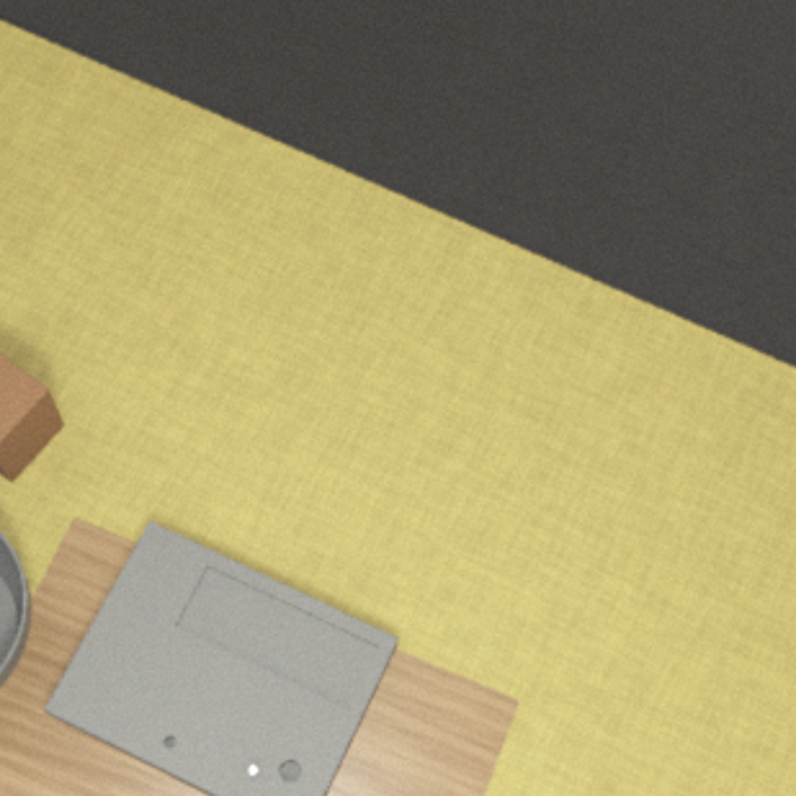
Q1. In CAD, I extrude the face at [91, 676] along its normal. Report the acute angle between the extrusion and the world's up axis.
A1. about 0°

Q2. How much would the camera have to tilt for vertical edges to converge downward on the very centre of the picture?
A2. about 23°

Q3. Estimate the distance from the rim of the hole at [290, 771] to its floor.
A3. about 8 mm

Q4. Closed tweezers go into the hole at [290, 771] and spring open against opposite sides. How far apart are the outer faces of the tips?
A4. about 12 mm

